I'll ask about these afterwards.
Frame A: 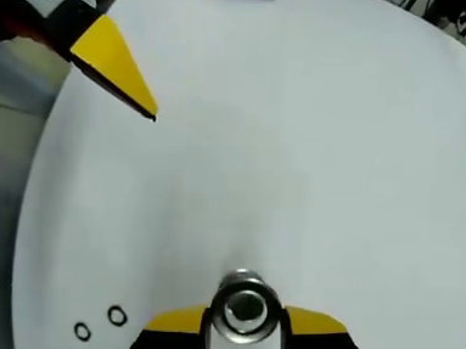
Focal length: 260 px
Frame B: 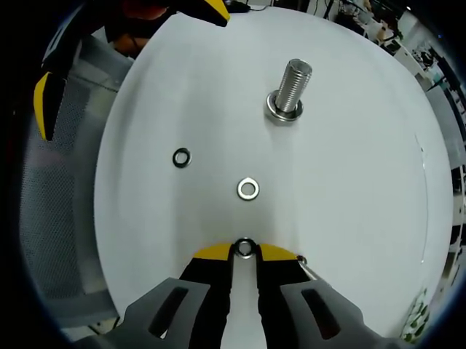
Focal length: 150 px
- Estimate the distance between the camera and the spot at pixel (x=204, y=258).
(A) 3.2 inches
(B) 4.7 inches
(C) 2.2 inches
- A
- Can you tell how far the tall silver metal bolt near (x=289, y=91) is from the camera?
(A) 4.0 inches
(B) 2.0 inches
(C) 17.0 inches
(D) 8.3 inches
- A
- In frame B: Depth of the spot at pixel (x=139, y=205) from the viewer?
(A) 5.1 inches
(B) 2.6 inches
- A
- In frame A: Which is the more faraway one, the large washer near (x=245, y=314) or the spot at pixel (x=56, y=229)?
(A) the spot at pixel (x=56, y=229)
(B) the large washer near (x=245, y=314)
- A
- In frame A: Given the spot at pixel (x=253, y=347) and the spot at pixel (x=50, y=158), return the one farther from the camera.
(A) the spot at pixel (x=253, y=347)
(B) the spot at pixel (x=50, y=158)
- B
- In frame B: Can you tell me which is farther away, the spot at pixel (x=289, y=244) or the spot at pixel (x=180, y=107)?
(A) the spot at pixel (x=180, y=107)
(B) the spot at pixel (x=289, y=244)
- A
